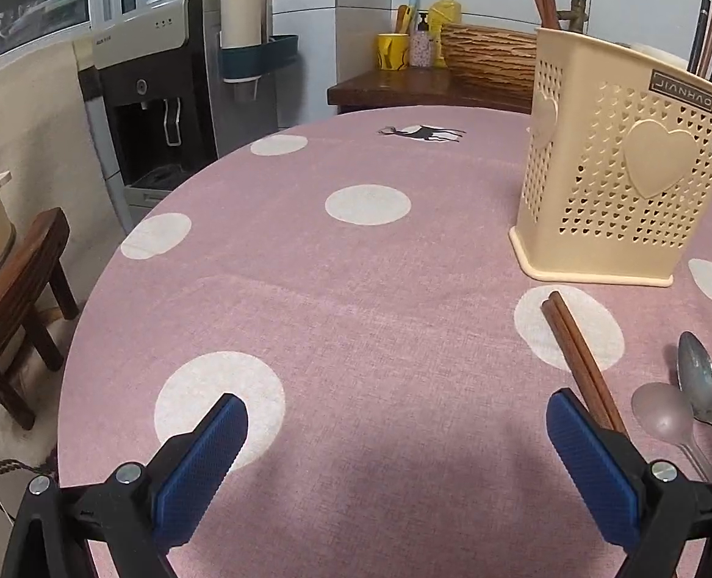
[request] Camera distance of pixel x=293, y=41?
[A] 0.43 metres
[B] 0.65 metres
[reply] [B]
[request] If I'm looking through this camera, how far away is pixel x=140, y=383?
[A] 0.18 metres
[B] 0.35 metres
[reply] [A]
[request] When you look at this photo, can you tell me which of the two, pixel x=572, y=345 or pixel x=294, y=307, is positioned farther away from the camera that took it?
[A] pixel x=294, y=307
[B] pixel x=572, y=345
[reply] [A]
